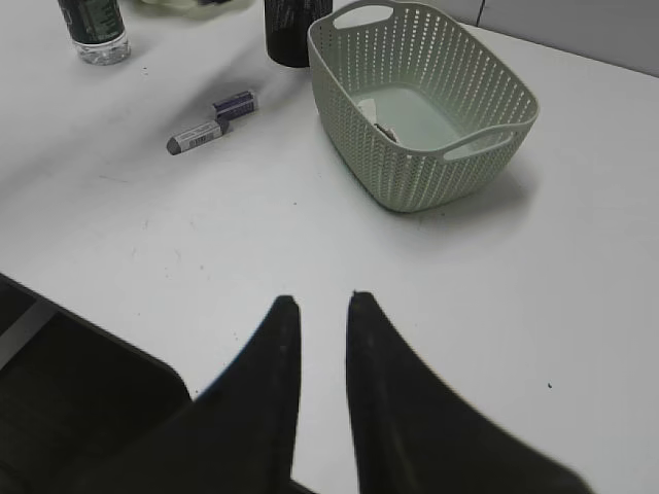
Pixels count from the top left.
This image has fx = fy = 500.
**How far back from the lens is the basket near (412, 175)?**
39.5 centimetres

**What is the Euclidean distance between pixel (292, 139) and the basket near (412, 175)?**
16.3 centimetres

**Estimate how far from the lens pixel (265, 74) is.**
58.1 centimetres

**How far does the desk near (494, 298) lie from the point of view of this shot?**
39.9 centimetres

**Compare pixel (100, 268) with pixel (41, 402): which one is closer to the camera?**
Pixel (100, 268)

